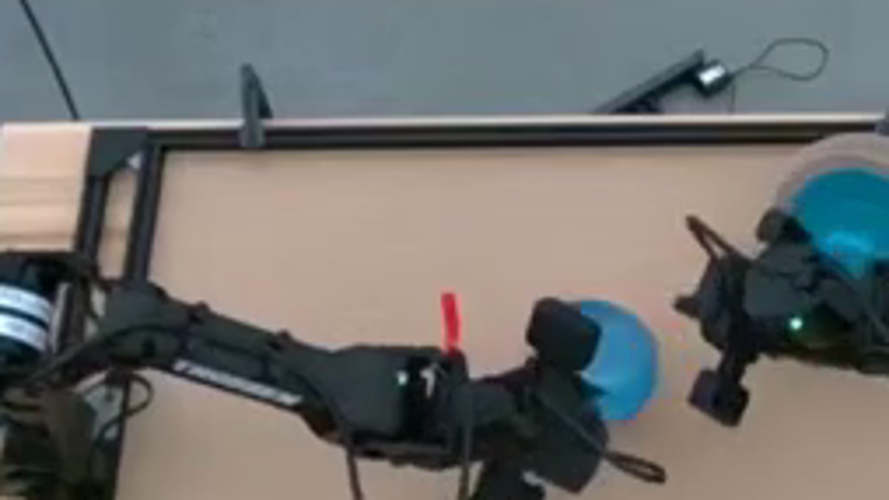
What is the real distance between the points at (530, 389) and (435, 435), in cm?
7.5
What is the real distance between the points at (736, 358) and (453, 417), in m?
0.26
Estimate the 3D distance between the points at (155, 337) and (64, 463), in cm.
27.6
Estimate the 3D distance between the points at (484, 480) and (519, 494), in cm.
4.0
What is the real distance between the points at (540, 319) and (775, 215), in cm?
21.6
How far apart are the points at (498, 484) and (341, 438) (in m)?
0.19
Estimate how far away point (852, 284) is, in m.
0.79
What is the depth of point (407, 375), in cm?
79.6
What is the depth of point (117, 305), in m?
0.69
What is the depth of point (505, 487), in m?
0.93
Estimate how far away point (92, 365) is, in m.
0.69
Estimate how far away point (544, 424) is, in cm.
77.8
